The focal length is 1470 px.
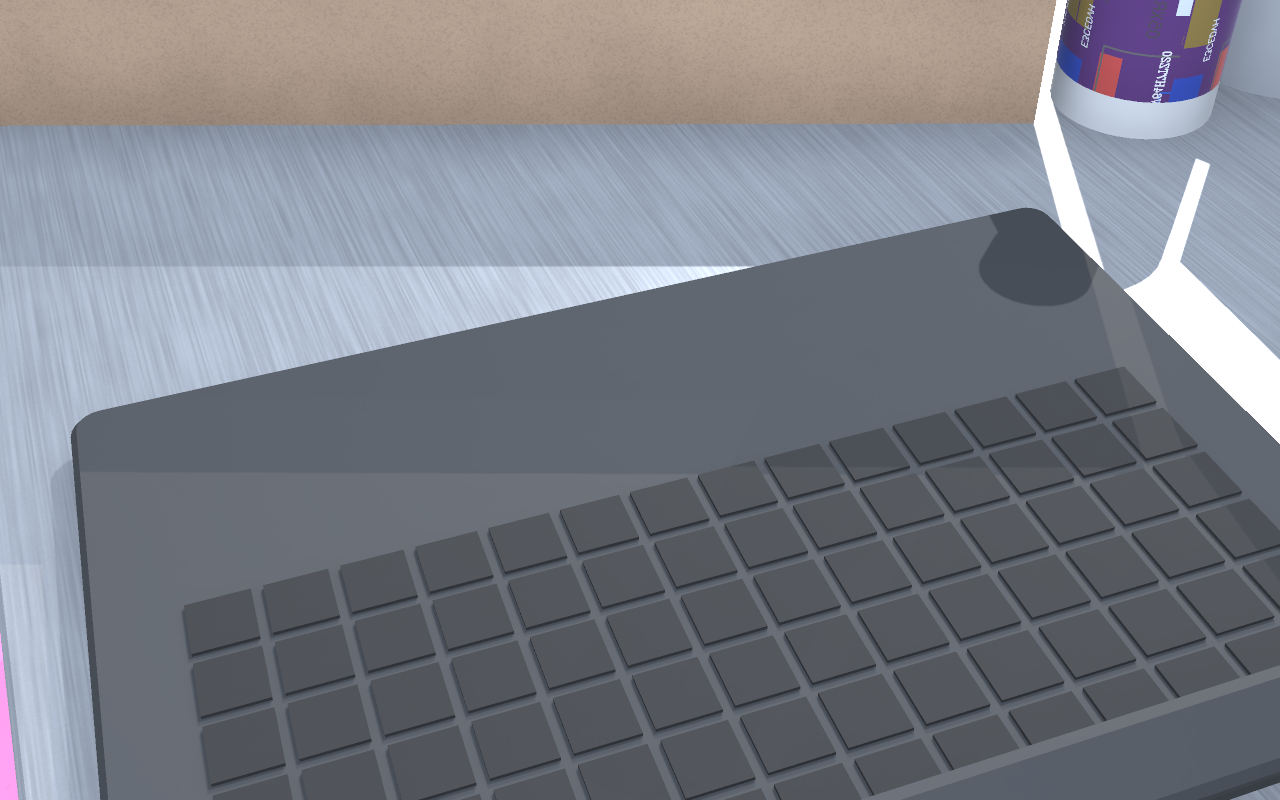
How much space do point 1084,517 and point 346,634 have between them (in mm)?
186

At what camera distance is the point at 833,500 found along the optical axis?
0.379 m

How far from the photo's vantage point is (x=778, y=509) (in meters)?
0.377

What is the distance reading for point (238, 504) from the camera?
38.2 cm

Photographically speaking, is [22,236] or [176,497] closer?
[176,497]

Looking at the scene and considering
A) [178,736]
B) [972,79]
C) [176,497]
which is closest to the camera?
[178,736]

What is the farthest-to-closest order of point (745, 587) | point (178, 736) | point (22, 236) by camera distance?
point (22, 236)
point (745, 587)
point (178, 736)

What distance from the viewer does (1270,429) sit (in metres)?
0.417

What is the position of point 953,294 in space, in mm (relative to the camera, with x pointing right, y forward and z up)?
(95, 447, 32)

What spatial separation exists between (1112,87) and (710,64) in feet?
0.475

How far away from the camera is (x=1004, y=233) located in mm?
471

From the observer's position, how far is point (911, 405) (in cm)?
40.8

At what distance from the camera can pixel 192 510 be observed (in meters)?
0.381

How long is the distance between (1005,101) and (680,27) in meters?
0.124

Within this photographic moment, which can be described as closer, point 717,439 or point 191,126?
point 717,439

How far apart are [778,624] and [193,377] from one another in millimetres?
200

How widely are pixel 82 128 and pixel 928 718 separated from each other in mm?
396

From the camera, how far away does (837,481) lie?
384 millimetres

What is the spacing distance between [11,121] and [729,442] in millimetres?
326

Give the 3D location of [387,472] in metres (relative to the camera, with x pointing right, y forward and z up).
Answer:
(-0.067, 0.391, -0.019)

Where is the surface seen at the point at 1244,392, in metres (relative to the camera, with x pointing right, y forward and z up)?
(0.177, 0.429, 0.002)

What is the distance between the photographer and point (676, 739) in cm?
32.3

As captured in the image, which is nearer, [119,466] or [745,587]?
[745,587]
